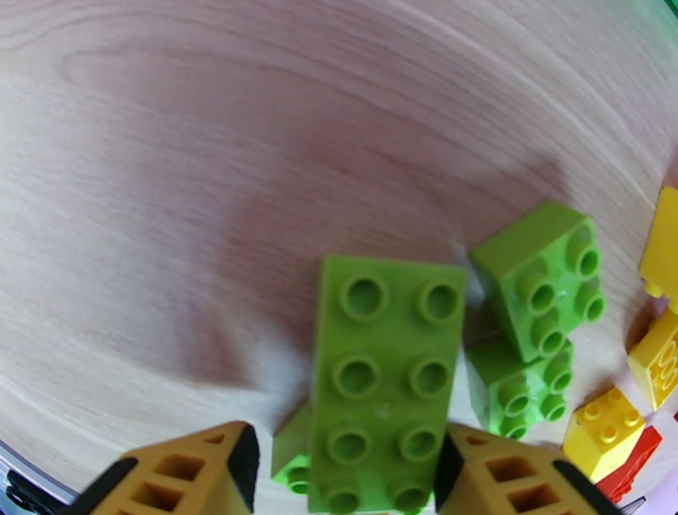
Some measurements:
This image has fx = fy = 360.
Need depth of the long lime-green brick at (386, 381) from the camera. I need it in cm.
7.1 centimeters.

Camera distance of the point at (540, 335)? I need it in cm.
7.9 centimeters.

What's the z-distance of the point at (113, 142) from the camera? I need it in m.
0.073 meters.

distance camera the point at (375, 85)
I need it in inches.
2.9 inches.

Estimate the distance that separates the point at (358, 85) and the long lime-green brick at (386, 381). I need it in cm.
6.6 centimeters.

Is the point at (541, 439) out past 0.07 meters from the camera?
Yep.

